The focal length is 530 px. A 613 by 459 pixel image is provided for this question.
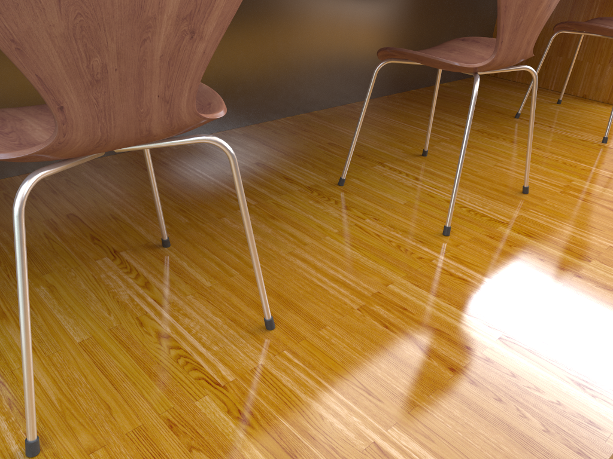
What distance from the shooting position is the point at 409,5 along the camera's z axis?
2295 mm

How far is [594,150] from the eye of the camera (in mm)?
1932

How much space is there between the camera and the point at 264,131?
6.24ft

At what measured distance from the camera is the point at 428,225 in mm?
1348

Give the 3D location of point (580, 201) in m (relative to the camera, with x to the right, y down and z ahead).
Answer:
(0.79, -0.08, 1.53)

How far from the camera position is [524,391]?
86 cm

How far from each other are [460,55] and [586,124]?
3.66 feet

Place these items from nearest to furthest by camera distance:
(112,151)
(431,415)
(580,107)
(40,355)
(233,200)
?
(431,415)
(40,355)
(233,200)
(112,151)
(580,107)

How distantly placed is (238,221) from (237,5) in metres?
0.69

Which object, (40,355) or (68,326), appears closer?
(40,355)

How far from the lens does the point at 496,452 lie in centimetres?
75

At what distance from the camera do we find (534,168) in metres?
1.74

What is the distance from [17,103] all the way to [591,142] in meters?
1.94

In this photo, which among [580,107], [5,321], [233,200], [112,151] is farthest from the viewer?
[580,107]

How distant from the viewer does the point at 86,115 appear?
0.61 meters

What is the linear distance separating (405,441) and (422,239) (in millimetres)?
608

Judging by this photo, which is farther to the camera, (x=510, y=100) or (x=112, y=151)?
(x=510, y=100)

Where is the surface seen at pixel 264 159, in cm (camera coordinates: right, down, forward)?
(-13, -22, 167)

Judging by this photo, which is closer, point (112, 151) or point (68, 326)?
point (68, 326)

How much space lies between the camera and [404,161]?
1.73 metres

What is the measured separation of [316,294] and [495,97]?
1875mm

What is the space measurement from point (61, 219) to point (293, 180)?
62cm

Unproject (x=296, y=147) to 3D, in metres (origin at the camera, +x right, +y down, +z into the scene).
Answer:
(-0.04, -0.28, 1.78)
